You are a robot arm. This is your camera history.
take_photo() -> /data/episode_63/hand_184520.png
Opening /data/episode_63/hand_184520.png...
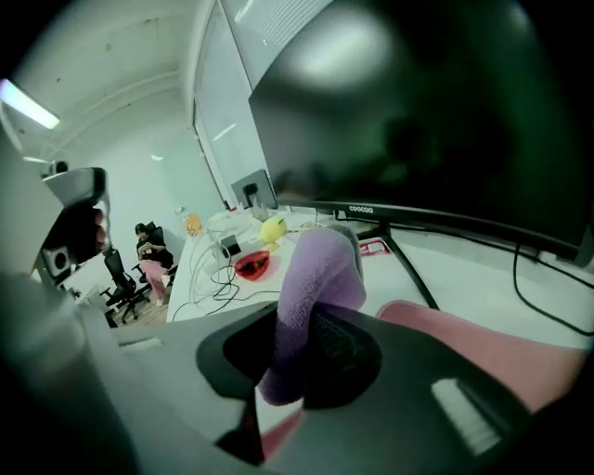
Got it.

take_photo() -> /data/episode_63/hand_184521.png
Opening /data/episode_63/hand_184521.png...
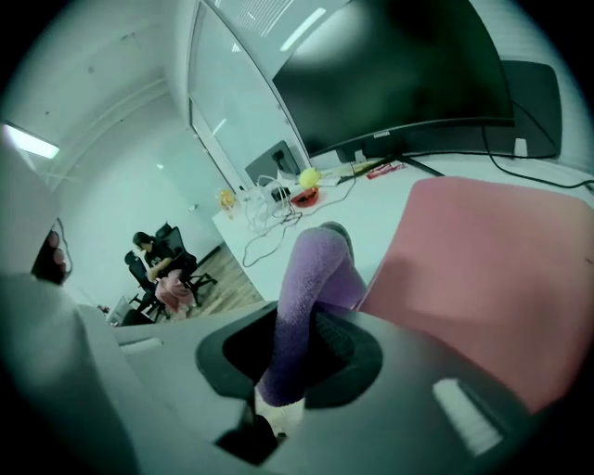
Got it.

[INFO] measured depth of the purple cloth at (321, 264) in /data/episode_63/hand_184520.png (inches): 3.4
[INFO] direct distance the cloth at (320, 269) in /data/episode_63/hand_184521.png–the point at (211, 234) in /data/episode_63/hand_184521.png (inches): 125.4
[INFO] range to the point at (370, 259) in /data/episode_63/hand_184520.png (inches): 10.6
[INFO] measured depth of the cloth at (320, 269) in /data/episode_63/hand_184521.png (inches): 3.6
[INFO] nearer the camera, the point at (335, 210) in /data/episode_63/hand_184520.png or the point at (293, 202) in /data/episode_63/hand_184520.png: point at (335, 210) in /data/episode_63/hand_184520.png
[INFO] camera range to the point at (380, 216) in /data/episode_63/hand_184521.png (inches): 9.7
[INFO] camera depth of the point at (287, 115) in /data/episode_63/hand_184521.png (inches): 25.0
